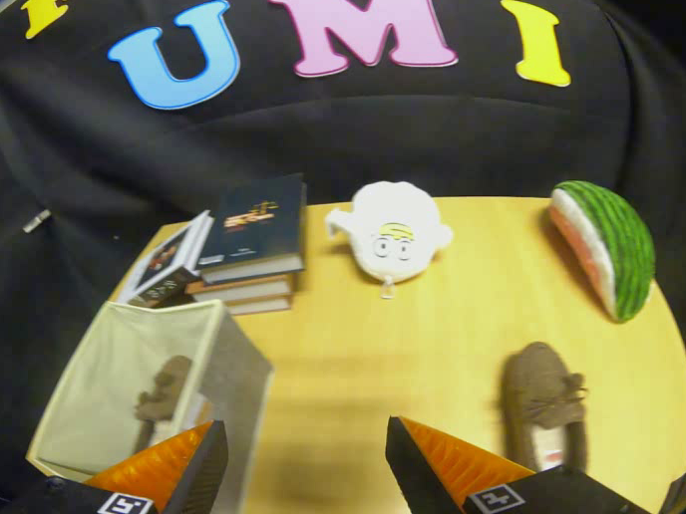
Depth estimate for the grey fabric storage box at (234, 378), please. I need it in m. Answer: around 0.312 meters
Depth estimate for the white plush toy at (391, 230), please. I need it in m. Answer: around 0.482 meters
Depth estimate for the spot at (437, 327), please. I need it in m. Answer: around 0.438 meters
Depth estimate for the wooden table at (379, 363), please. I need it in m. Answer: around 0.411 meters
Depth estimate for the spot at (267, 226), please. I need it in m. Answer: around 0.501 meters
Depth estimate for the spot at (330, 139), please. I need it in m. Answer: around 0.727 meters
